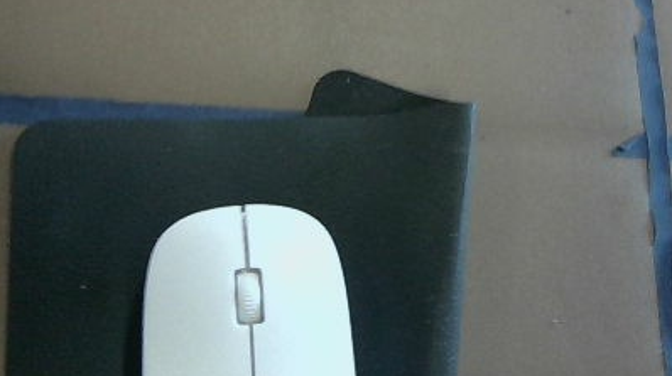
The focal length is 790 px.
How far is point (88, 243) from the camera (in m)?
0.232
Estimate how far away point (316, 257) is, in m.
0.230
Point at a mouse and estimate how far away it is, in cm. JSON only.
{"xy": [247, 356], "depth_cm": 21.3}
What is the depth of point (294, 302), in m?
0.222
